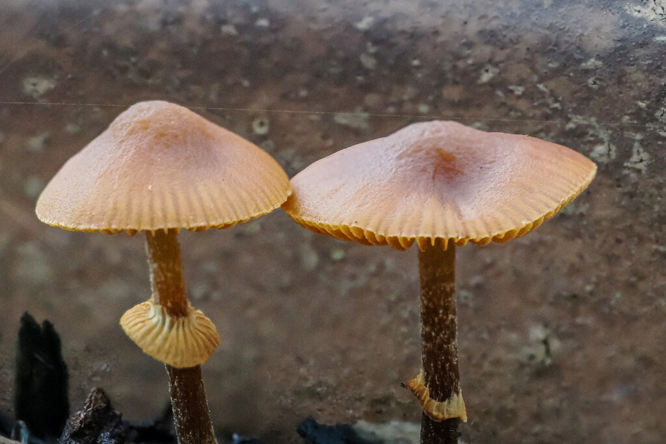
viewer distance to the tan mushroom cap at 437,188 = 58 mm.
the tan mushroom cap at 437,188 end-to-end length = 25 mm.
